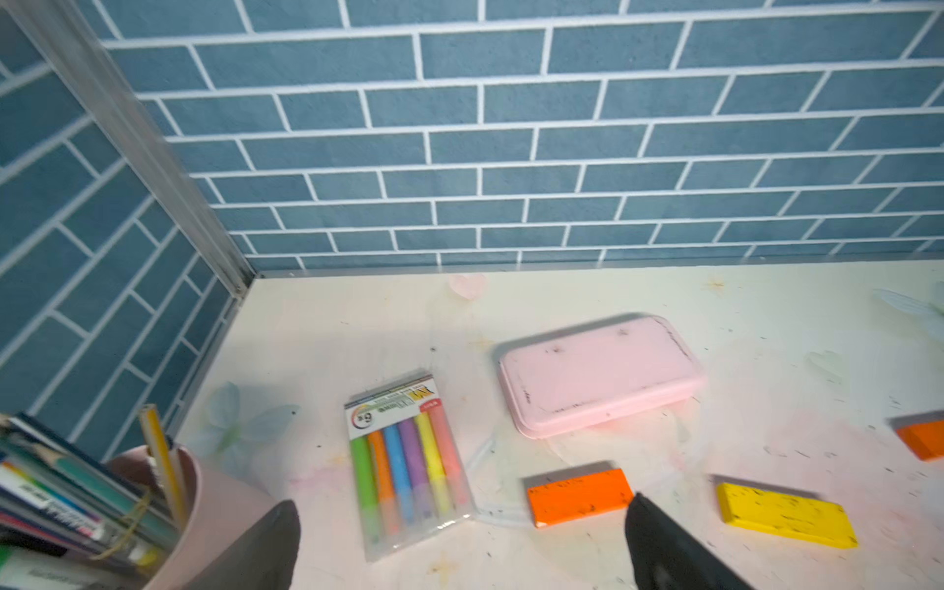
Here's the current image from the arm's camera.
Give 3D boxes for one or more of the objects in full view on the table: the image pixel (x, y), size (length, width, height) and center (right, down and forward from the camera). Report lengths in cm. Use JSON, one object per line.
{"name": "colored marker pack", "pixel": [412, 485], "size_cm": [13.0, 9.6, 1.9], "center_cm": [-6.4, 14.7, 30.9]}

